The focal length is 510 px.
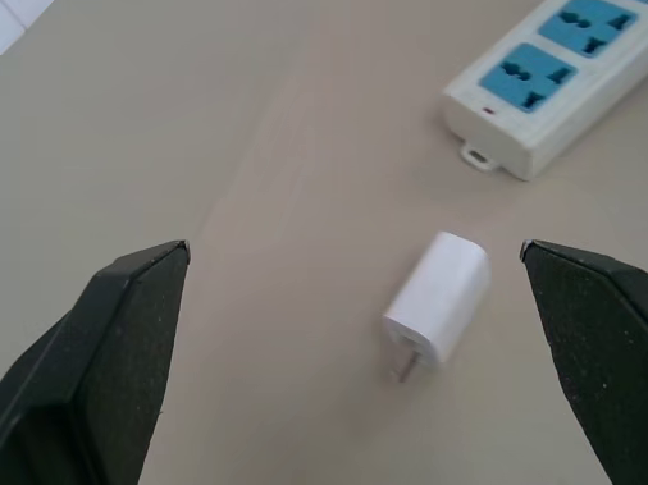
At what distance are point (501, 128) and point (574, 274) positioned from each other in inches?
6.84

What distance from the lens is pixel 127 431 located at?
0.069 metres

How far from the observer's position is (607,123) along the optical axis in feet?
0.851

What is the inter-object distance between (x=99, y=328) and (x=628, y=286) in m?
0.074

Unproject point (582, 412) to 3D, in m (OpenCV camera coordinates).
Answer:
(0.043, 0.028, 0.084)

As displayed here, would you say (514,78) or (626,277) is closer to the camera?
(626,277)

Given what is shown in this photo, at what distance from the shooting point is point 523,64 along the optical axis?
0.253 m

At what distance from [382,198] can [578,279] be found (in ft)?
0.638

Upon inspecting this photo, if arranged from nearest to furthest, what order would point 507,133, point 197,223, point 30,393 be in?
point 30,393 → point 507,133 → point 197,223

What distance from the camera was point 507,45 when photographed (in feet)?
0.865

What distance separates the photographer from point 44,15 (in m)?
0.566

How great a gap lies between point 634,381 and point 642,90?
0.252m

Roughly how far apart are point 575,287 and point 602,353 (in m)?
0.012

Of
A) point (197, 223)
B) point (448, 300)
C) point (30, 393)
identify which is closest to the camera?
point (30, 393)

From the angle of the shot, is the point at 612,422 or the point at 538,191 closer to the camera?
the point at 612,422

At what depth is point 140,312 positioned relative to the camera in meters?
0.074

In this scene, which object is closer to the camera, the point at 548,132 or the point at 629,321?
the point at 629,321

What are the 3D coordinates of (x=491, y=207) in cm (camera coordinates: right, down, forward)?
(8.4, -1.7, 25.3)

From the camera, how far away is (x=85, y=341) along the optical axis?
62mm

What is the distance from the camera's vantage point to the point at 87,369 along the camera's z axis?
0.059 meters

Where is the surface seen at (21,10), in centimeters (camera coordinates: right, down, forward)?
(-34.6, -26.5, 54.0)

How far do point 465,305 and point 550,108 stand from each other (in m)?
0.108

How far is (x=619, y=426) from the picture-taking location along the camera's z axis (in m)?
0.074
